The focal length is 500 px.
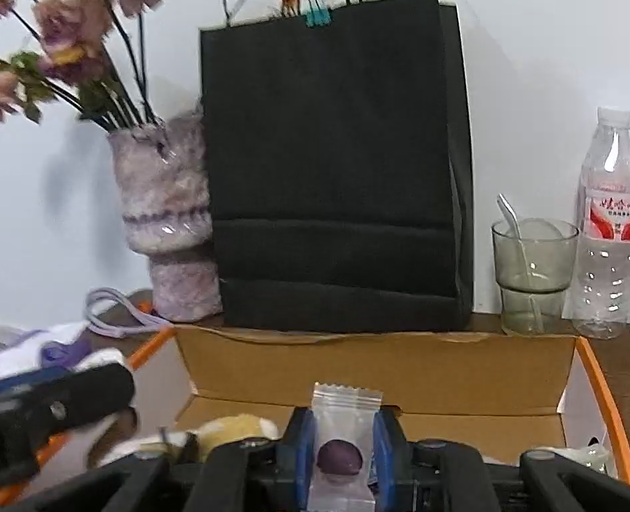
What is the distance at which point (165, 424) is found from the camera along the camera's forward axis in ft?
1.241

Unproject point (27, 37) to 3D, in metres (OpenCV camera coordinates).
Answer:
(-0.504, -0.393, 0.703)

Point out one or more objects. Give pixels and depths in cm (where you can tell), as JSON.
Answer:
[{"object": "cardboard box", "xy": [375, 363], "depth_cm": 35.6}, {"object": "clear candy wrapper", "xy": [344, 449]}, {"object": "spoon", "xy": [511, 214], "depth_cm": 48.8}, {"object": "black paper bag", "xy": [335, 157], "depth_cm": 43.9}]

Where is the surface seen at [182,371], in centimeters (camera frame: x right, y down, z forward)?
(-11.6, 9.8, 41.0)

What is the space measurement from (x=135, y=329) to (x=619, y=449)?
0.521 m

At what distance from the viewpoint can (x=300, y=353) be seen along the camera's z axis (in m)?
0.375

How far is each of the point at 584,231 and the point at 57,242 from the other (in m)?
0.844

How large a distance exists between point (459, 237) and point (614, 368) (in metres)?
0.191

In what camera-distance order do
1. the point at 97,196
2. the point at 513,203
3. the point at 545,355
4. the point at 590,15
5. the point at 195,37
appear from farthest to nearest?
the point at 97,196 → the point at 195,37 → the point at 513,203 → the point at 590,15 → the point at 545,355

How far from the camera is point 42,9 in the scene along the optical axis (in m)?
0.388

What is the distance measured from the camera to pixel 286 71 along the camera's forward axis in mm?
441

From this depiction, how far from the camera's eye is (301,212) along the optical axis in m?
0.470

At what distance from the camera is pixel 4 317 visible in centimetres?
103.7

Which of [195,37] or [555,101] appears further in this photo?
[195,37]

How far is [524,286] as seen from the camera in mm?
437

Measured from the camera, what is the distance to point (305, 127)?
44.5cm

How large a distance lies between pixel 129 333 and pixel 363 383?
1.087 feet

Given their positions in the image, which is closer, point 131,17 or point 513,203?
point 131,17
